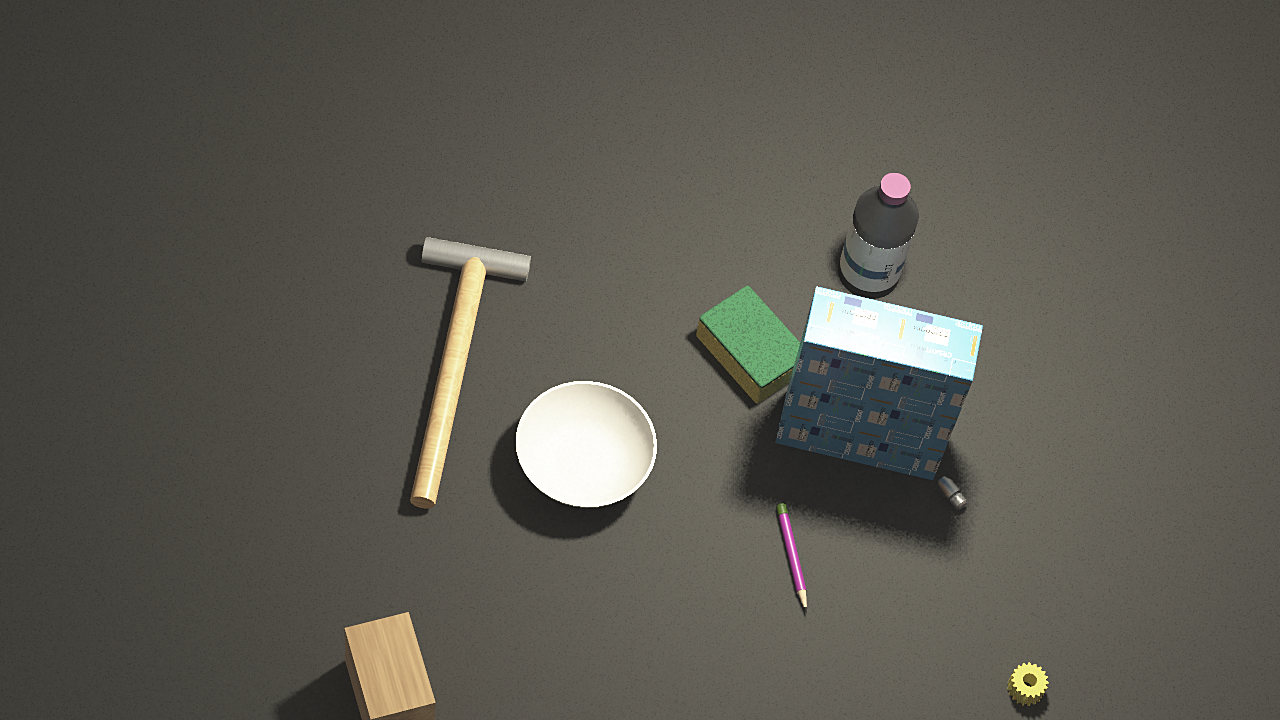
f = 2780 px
the block located at (388, 670) distance from lens: 258 centimeters
the pen located at (792, 553) distance to camera: 275 centimeters
sensor-to-gear located at (1028, 677) distance: 271 centimeters
the gear located at (1028, 677) → the block located at (388, 670) length: 62 centimeters
Euclidean the pen located at (792, 553)–the box located at (878, 383): 20 centimeters
the box located at (878, 383) observed depth: 268 centimeters
pixel (605, 207) distance from viewpoint: 294 centimeters
camera range to pixel (541, 675): 268 centimeters
